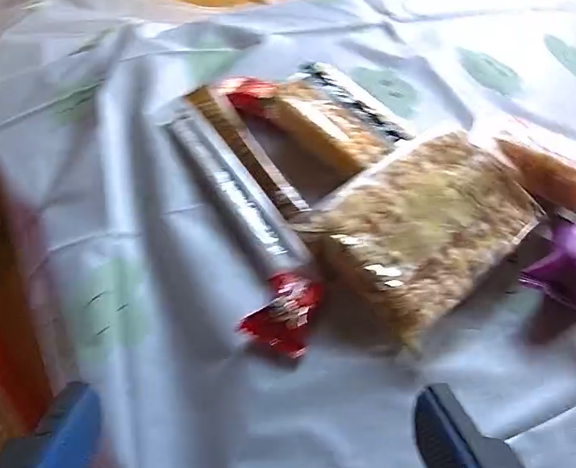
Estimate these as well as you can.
What's the depth of the tablecloth @ (x=543, y=45) in this frame?
36.5 centimeters

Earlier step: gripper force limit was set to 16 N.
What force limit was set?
16 N

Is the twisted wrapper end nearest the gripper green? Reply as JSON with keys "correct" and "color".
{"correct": false, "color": "red"}

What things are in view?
Several wrapped snacks, a patterned cloth under them and two gripper fingertips are in view.

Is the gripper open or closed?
It's open.

